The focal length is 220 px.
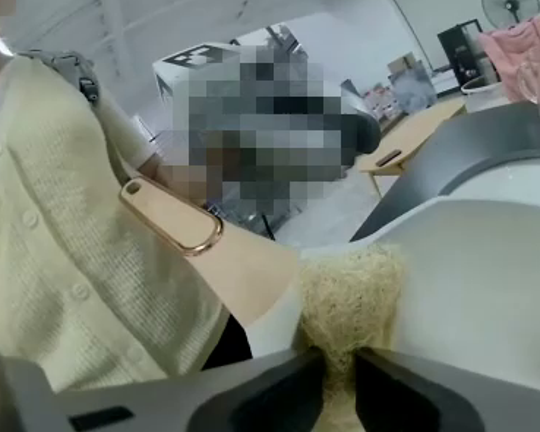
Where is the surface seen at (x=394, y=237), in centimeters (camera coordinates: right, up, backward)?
(8.2, -1.4, -13.1)

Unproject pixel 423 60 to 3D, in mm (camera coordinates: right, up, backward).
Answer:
(2558, 3021, -3014)

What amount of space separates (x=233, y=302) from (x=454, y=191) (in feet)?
0.81

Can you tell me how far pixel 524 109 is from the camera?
0.565 feet

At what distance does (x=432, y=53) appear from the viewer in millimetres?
2826

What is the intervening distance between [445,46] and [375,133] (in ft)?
13.44

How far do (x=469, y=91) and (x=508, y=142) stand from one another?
2.03 m

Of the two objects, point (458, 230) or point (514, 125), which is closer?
point (458, 230)

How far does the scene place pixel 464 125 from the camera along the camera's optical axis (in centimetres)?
26.3

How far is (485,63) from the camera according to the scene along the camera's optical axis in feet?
6.37

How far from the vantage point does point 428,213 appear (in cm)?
12.4

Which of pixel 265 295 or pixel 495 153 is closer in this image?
pixel 265 295

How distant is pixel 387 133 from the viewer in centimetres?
323.1

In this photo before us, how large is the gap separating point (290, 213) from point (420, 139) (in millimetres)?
2276

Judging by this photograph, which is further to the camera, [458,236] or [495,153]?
[495,153]

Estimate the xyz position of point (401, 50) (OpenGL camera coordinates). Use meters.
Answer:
(2.176, 3.221, -3.165)

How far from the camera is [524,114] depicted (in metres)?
0.17

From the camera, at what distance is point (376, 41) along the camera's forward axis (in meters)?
3.39

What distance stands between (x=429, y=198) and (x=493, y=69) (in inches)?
162.74

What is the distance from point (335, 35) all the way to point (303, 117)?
5443mm

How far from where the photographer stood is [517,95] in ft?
2.63
